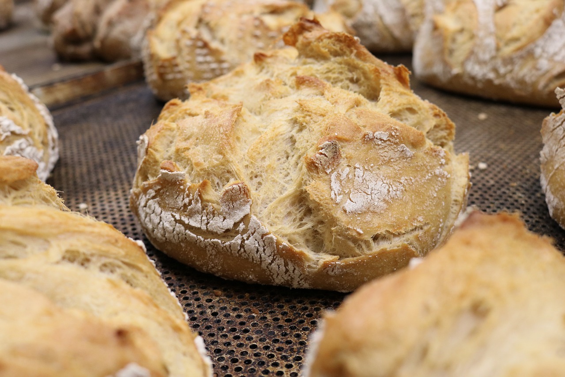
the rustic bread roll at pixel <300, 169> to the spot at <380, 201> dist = 30 mm
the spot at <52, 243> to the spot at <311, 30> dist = 145 mm
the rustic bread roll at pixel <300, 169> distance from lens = 273 mm
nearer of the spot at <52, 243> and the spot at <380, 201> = the spot at <52, 243>
